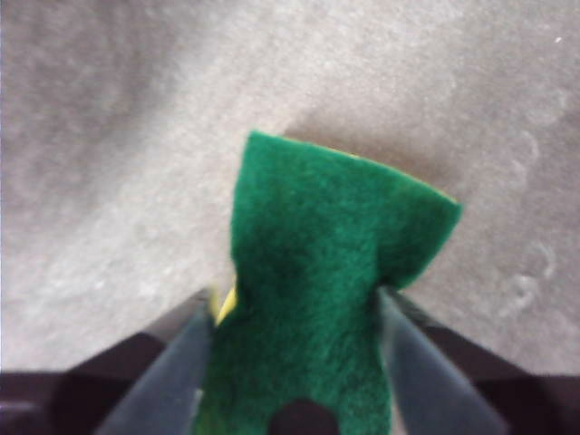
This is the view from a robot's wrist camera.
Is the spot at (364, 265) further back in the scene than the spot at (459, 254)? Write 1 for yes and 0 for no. 0
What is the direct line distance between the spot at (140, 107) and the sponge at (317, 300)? 98 mm
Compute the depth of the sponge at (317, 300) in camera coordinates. 120 mm
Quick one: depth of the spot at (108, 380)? 69 mm
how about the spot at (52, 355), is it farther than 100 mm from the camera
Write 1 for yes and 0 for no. 1
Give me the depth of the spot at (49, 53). 159 mm
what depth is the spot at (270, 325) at 123 mm
